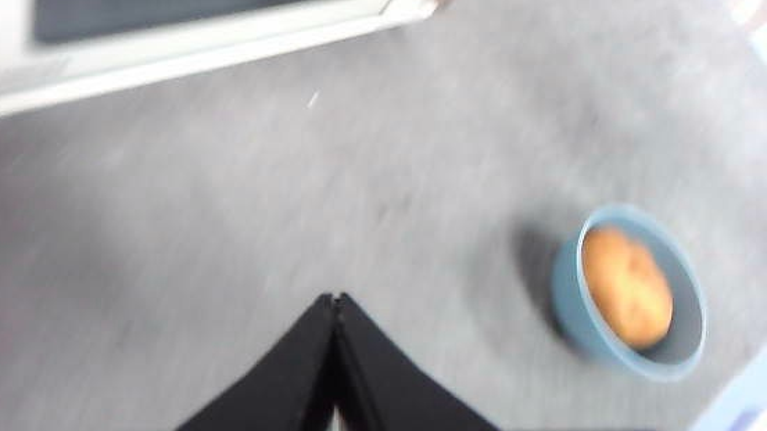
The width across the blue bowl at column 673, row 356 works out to 121 millimeters.
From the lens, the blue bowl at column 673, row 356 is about 457 millimeters away.
